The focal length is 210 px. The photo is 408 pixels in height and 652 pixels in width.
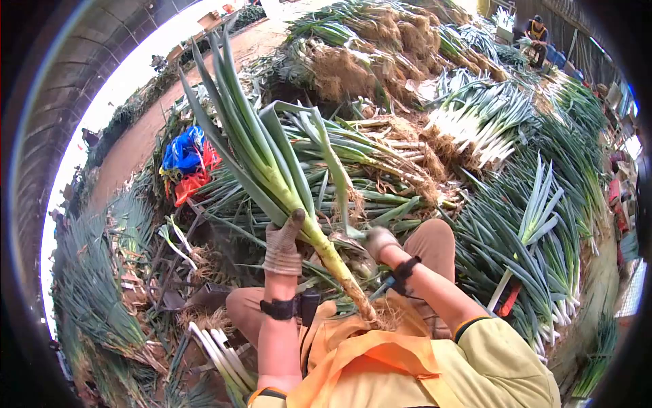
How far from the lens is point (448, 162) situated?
109.7cm

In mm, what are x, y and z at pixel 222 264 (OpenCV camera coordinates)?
(-647, 315, 1076)

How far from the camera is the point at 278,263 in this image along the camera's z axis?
0.32 m

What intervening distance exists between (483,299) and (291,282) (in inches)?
23.19

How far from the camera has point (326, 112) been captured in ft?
4.14

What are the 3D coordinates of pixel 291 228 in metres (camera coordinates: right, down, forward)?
(-0.065, 0.029, 0.321)

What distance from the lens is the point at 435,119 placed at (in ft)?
3.68

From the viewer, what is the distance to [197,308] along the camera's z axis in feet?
2.31

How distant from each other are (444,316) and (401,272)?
0.14m

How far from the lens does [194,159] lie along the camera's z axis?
3.182ft

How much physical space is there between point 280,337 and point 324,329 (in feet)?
0.63

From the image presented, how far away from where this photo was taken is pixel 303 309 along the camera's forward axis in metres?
0.34

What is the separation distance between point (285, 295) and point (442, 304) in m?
0.29

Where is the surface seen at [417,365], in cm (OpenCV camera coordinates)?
(9.4, 17.6, 17.5)

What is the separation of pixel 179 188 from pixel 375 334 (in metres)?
1.21

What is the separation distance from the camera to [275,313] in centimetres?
31.0

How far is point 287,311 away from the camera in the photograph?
31.7cm

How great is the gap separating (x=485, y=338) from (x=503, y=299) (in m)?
0.47
